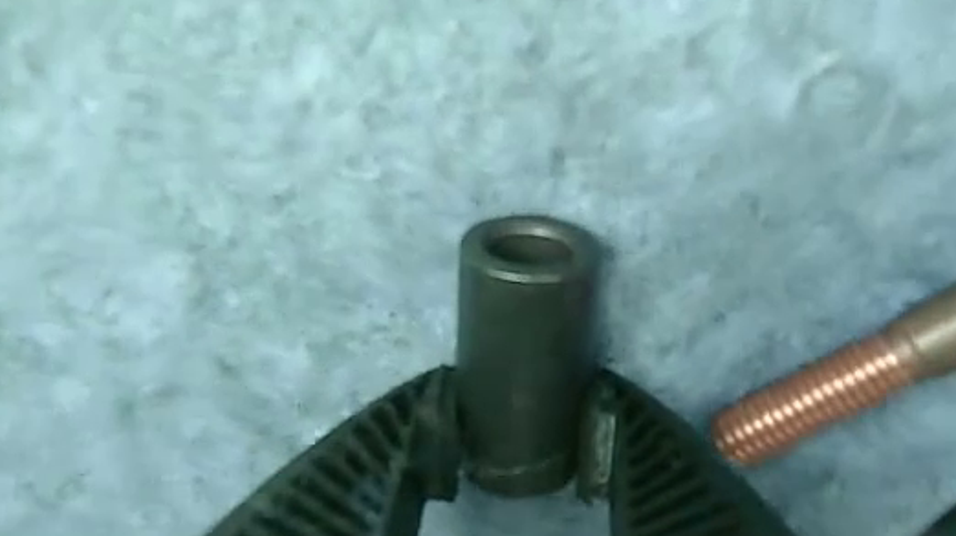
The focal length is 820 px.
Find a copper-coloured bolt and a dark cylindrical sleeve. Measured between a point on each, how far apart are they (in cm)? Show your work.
Copper-coloured bolt: pixel (901, 353), depth ≈ 10.6 cm
Dark cylindrical sleeve: pixel (526, 343), depth ≈ 9.8 cm
Offset across the image ≈ 4.8 cm
Depth offset = 10.6 - 9.8 = 0.8 cm
Distance = √(offset across the image² + depth offset²) = √(4.8² + 0.8²) = 4.9 cm
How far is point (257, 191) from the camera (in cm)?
10.9
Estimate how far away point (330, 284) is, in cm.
11.4
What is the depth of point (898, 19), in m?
0.096
